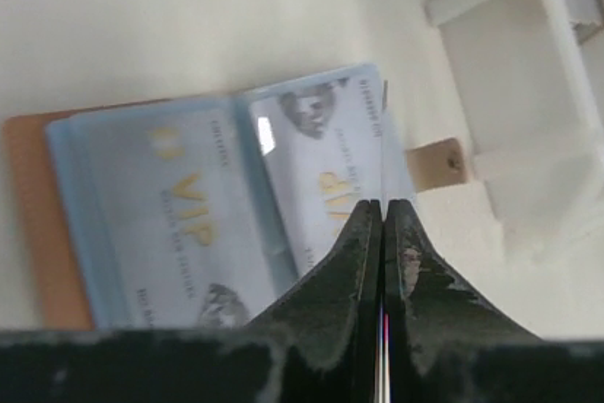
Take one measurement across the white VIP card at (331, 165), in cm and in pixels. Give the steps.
Actual size ≈ 5.6 cm
Edges: (270, 184), (398, 145)
Size in pixels = √((398 - 270)² + (184 - 145)²) = 134 px
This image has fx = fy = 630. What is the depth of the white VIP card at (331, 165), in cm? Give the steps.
Depth = focal length × actual size / size in pixels = 630 × 5.6 / 134 = 26.3 cm
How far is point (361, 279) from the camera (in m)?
0.094
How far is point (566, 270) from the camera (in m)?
0.384
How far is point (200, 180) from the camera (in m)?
0.231
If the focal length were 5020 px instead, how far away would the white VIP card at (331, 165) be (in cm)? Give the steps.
Depth = focal length × actual size / size in pixels = 5020 × 5.6 / 134 = 209.8 cm
